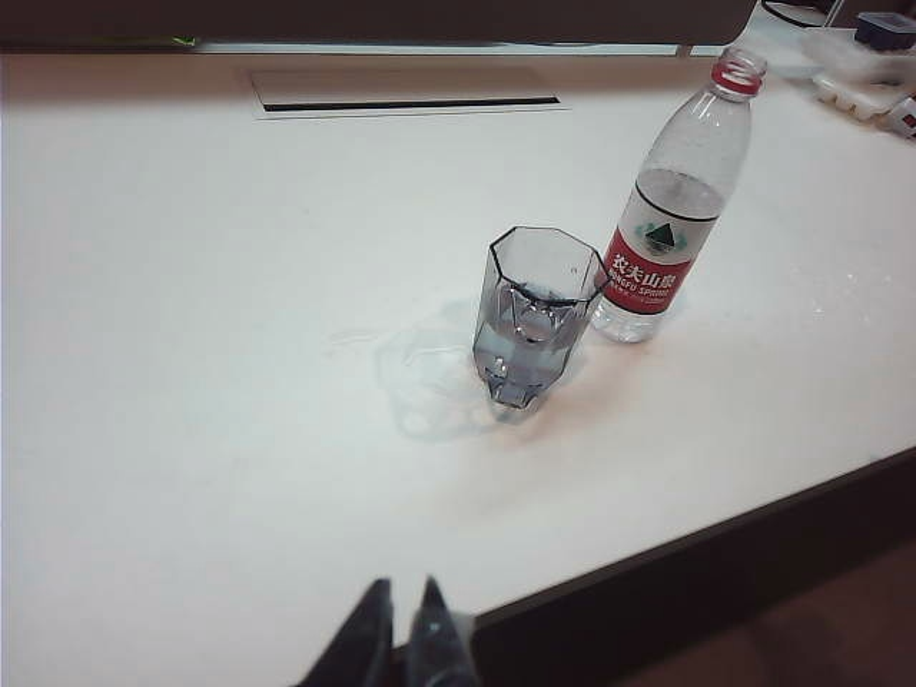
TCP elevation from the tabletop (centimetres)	26
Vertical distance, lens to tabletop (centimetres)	36
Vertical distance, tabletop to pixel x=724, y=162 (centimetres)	17
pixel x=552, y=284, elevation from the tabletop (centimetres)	8
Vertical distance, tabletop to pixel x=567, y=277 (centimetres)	8
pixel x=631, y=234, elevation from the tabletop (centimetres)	10
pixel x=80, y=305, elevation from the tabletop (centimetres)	0
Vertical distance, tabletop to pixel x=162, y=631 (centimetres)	0
